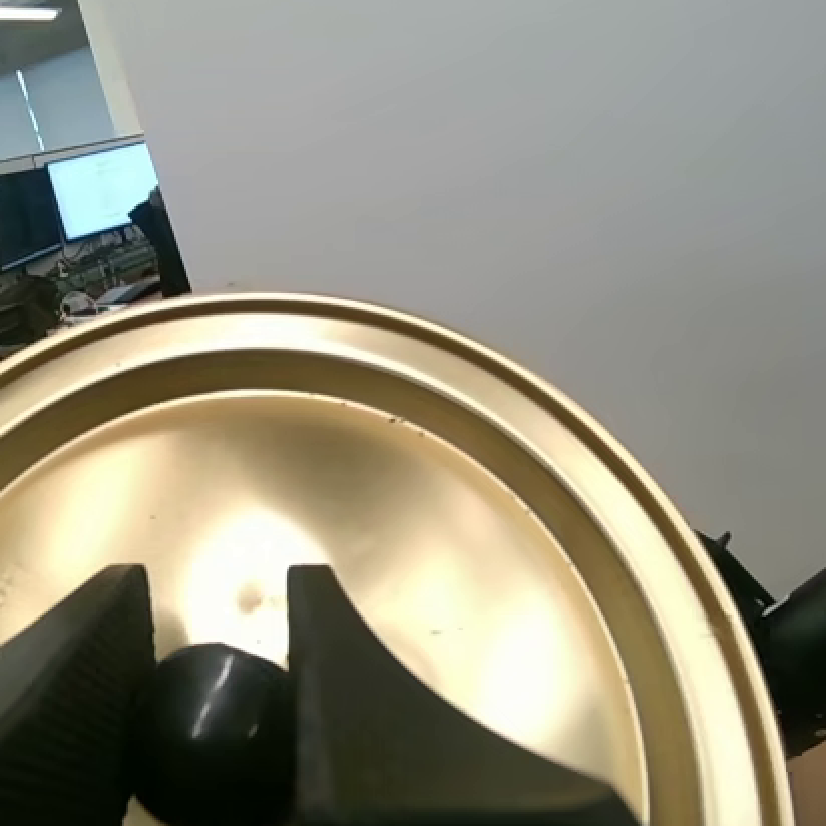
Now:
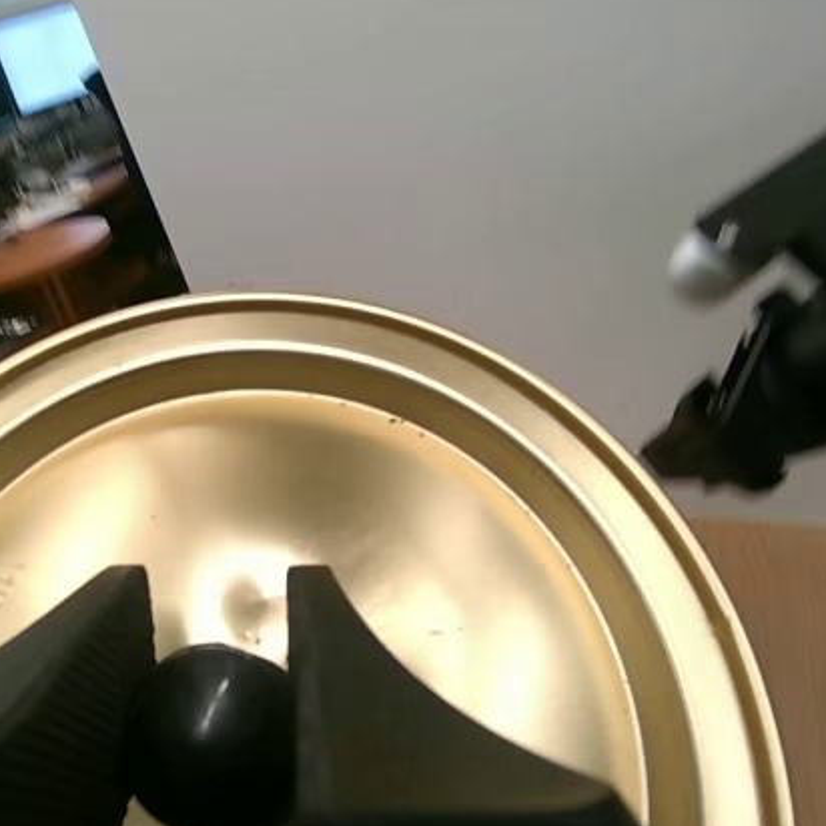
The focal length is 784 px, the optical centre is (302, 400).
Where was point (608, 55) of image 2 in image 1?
[616, 230]
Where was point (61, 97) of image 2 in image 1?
[105, 227]
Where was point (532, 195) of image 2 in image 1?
[549, 345]
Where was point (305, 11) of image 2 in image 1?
[354, 180]
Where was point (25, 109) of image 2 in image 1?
[72, 237]
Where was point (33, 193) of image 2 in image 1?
[73, 314]
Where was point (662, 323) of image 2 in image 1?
[668, 465]
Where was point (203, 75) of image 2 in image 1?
[261, 227]
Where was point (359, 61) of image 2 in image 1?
[399, 224]
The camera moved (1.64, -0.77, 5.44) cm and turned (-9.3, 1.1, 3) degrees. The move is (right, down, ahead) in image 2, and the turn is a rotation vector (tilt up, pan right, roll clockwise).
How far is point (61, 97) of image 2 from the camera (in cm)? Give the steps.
In image 1: (105, 227)
Lens distortion: small
Corrected for the turn = (105, 227) rotated by (9.3, -1.1, -3) degrees = (66, 98)
Shift in x = 66 - 61 = 5 px, too small to triangulate
Depth ≈ 348.5 cm
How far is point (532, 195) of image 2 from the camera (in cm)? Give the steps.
In image 1: (549, 345)
Lens distortion: small
Corrected for the turn = (549, 345) rotated by (9.3, -1.1, -3) degrees = (532, 202)
Shift in y = 202 - 195 = 7 px, too small to triangulate
Depth ≈ 53.8 cm
